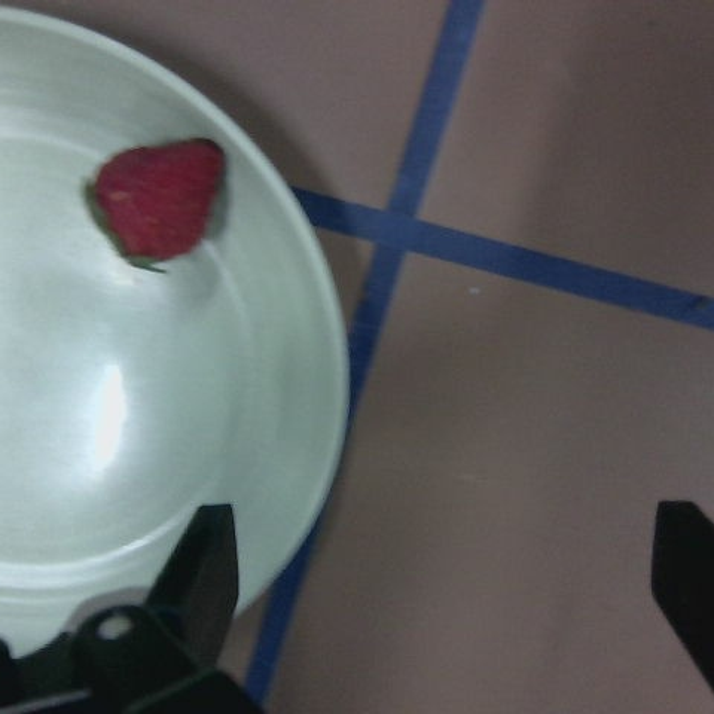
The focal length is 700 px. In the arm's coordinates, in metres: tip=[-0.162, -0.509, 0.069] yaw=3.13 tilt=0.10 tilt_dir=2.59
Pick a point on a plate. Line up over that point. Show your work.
Plate: pixel (94, 394)
Spot straight below the gripper: (415, 423)
Gap right in the image ≈ -0.097 m
Gap up in the image ≈ 0.016 m
Image right, in the arm's axes = (cos(yaw), sin(yaw)) = (cos(3.13), sin(3.13)) = (-1.000, 0.012)
Image up, in the arm's axes = (-sin(yaw), cos(yaw)) = (-0.012, -1.000)
Move = gap right * image right + gap up * image up = -0.097 * (-1.000, 0.012) + 0.016 * (-0.012, -1.000) = (0.097, -0.017) m
New position = tip + move = (-0.162, -0.509) + (0.097, -0.017) = (-0.065, -0.526) m
Length of the move = sqrt(0.097^2 + (-0.017)^2) = 0.098 m
Lined up to begin with (within 0.02 m)? 0.098 >= 0.02, so no
